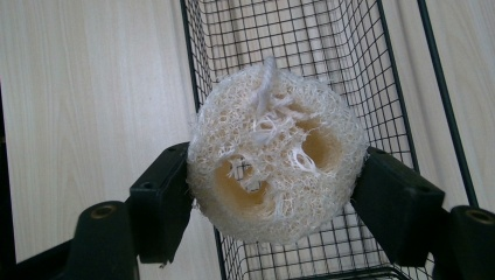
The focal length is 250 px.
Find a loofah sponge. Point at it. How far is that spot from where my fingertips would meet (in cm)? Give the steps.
Where the fingertips would meet: at (267, 154), depth: about 11.2 cm
Loofah sponge: at (279, 142), depth: about 7.9 cm
Ahead = object depth - fingertip depth = 7.9 - 11.2 = -3.3 cm
Right of the fingertips: about 0.1 cm
Down from the fingertips: about -0.6 cm
Total distance = sqrt(ahead^2 + right^2 + down^2) = sqrt((-3.3)^2 + 0.1^2 + (-0.6)^2) = 3.4 cm
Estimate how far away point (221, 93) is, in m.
0.079
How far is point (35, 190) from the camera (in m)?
0.275
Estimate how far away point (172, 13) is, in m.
0.281
